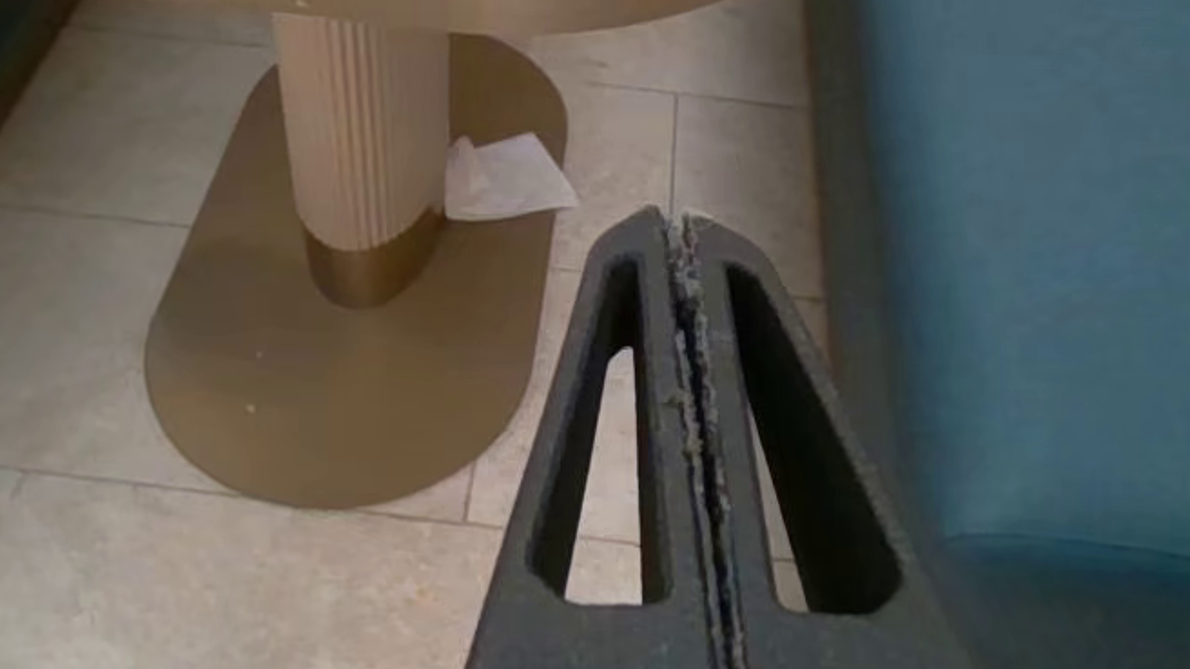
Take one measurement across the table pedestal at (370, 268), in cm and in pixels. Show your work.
True size: about 38.3 cm
Opposite edges: (187, 238), (541, 297)
Size in the image = sqrt((541 - 187)^2 + (297 - 238)^2) = 359 px
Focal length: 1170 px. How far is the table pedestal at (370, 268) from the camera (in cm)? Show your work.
Distance from the camera = focal length * true size / size in the image = 1170 * 38.3 / 359 = 124.8 cm
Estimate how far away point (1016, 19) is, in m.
0.881
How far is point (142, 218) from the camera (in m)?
1.241
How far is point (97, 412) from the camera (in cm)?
108.6
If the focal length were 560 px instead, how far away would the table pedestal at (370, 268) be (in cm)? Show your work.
Distance from the camera = focal length * true size / size in the image = 560 * 38.3 / 359 = 59.7 cm
